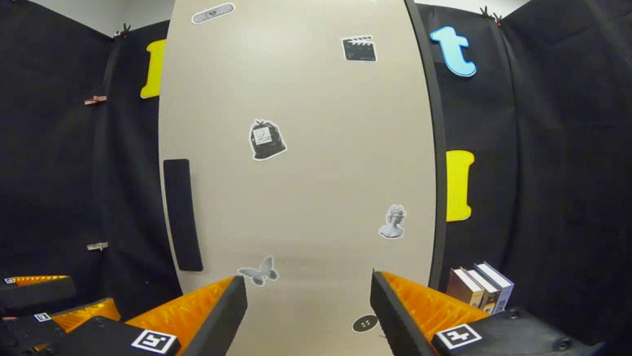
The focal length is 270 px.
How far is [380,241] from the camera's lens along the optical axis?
0.989ft

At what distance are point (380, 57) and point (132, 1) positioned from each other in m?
1.484

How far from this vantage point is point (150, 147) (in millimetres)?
747

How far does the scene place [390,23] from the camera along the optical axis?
27.9 cm

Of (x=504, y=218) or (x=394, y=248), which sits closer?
(x=394, y=248)

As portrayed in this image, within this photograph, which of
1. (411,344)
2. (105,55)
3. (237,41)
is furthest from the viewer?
(105,55)

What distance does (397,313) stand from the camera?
0.330 ft

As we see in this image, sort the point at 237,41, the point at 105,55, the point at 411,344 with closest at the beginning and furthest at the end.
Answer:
1. the point at 411,344
2. the point at 237,41
3. the point at 105,55

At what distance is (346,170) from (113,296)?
1.067m

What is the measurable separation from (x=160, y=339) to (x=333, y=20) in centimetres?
36.9

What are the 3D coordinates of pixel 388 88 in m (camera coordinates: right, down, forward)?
(0.088, -0.119, 0.285)

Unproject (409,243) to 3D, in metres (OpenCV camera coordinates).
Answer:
(0.118, 0.095, 0.303)

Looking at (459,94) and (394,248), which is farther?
(459,94)

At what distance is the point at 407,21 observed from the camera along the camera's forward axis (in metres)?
0.281

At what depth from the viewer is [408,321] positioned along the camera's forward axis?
0.091 m

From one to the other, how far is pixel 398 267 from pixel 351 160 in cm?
16.8

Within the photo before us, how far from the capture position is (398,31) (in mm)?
281

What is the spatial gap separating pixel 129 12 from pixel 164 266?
1.390 m

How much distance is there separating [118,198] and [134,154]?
0.196 m

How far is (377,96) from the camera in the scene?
28.5cm

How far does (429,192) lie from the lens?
0.298 meters

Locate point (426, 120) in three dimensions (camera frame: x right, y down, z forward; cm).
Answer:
(13.6, -7.6, 29.0)

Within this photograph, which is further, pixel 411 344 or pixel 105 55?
pixel 105 55
